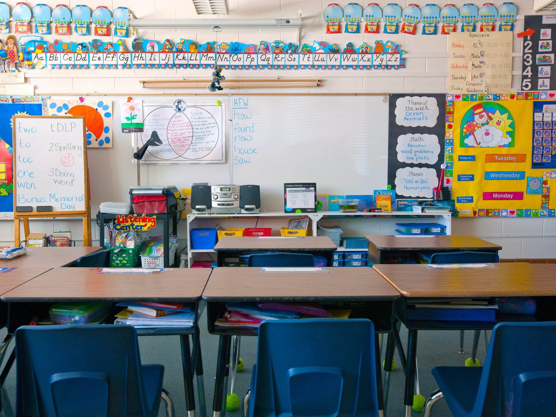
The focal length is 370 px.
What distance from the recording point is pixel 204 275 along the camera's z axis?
5.50 feet

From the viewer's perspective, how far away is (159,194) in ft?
12.1

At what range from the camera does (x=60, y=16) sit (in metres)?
4.02

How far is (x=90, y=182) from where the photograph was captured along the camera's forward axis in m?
4.14

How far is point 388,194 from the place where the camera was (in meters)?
4.20

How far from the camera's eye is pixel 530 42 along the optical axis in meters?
4.14

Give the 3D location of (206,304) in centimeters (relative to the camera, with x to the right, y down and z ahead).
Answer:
(-28, 38, 148)

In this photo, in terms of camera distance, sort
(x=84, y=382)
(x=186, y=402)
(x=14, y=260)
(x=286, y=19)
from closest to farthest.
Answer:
(x=84, y=382) < (x=186, y=402) < (x=14, y=260) < (x=286, y=19)

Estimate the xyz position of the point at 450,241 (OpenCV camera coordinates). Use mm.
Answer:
(1208, 230, 2605)

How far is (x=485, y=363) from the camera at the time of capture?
1.09 meters

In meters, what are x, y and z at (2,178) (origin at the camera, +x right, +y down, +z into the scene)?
(-2.97, -0.32, 4.01)

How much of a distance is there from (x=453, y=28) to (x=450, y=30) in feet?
0.13

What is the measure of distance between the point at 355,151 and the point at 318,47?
47.6 inches

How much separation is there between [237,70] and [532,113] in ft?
10.9

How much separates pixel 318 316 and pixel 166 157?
10.3 feet

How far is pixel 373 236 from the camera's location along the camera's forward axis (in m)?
2.77

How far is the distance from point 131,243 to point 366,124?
2838 mm

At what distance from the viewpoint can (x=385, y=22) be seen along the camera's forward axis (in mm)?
4105

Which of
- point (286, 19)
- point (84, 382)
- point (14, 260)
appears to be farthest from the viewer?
point (286, 19)

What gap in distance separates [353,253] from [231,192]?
1.43 meters

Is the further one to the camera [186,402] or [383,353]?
[383,353]

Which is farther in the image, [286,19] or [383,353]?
[286,19]
